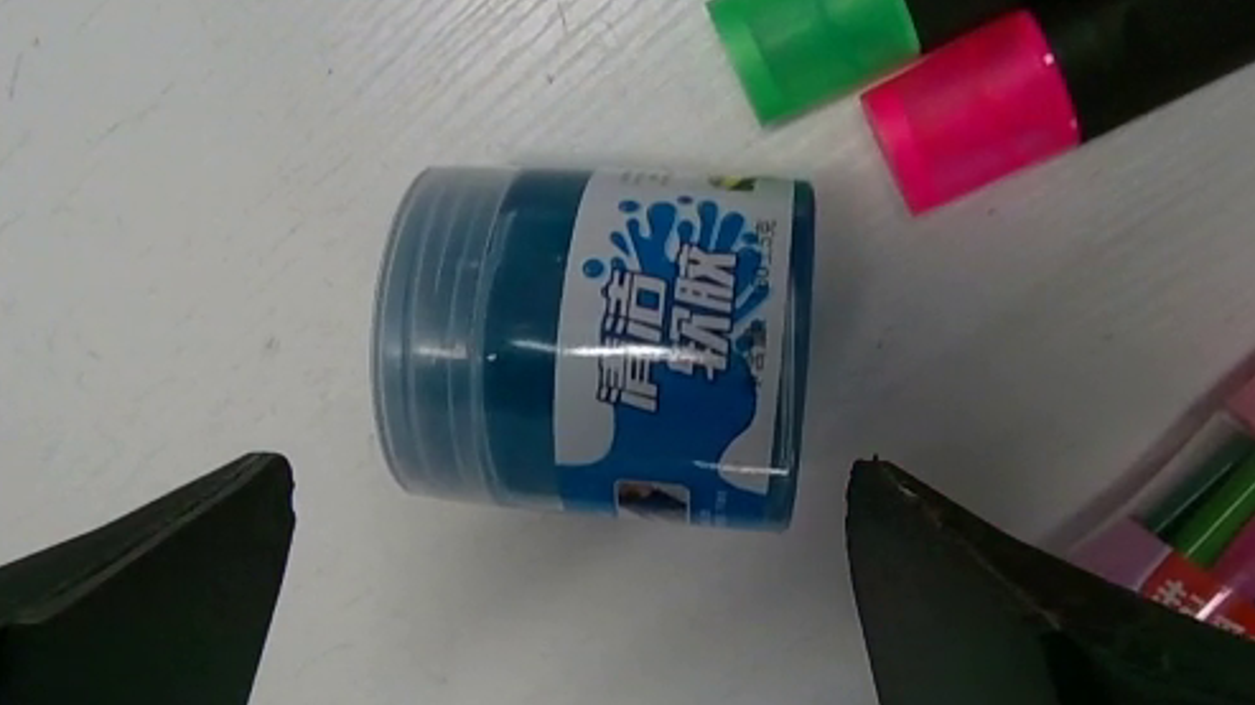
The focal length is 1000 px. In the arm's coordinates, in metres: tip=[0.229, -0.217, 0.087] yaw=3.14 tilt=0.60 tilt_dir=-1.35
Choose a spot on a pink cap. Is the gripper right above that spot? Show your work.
Pink cap: at (983, 110)
Spot straight below the gripper: (580, 445)
Gap right in the image ≈ 0.067 m
Gap up in the image ≈ 0.051 m
Image right, in the arm's axes = (cos(yaw), sin(yaw)) = (cos(3.14), sin(3.14)) = (-1.000, 0.002)
Image up, in the arm's axes = (-sin(yaw), cos(yaw)) = (-0.002, -1.000)
Move = gap right × image right + gap up × image up = 0.067 × (-1.000, 0.002) + 0.051 × (-0.002, -1.000) = (-0.067, -0.051) m
New position = tip + move = (0.229, -0.217) + (-0.067, -0.051) = (0.162, -0.268) m
Length of the move = √((-0.067)² + (-0.051)²) = 0.084 m
Lined up (within 0.02 m)? 0.084 ≥ 0.02, so no
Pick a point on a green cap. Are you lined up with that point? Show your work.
Green cap: at (818, 26)
Spot straight below the gripper: (580, 445)
Gap right in the image ≈ 0.037 m
Gap up in the image ≈ 0.065 m
Image right, in the arm's axes = (cos(yaw), sin(yaw)) = (cos(3.14), sin(3.14)) = (-1.000, 0.002)
Image up, in the arm's axes = (-sin(yaw), cos(yaw)) = (-0.002, -1.000)
Move = gap right × image right + gap up × image up = 0.037 × (-1.000, 0.002) + 0.065 × (-0.002, -1.000) = (-0.037, -0.065) m
New position = tip + move = (0.229, -0.217) + (-0.037, -0.065) = (0.192, -0.282) m
Length of the move = √((-0.037)² + (-0.065)²) = 0.075 m
Lined up (within 0.02 m)? 0.075 ≥ 0.02, so no
